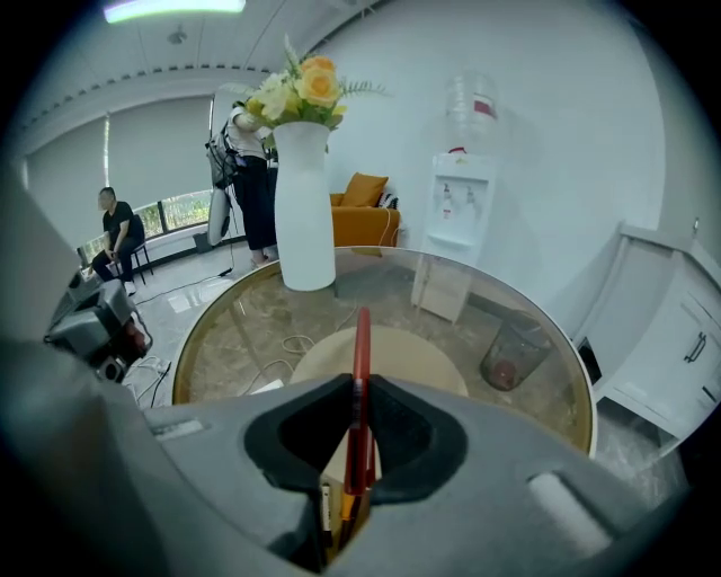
Operator: How far back from the lens is the spot at pixel (x=483, y=264)?
Robot: 93.4 centimeters.
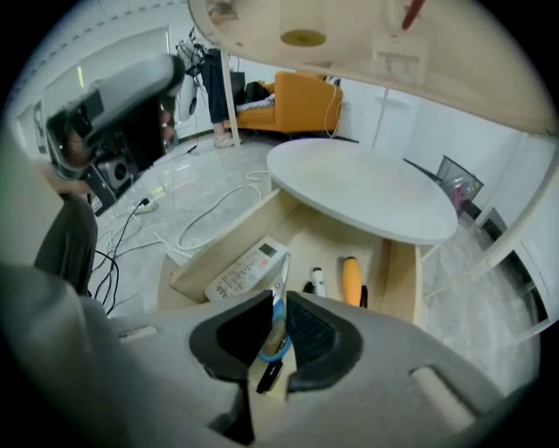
Operator: How far back from the lens is the open light wooden drawer at pixel (x=399, y=276)?
Robot: 15.1 centimeters.
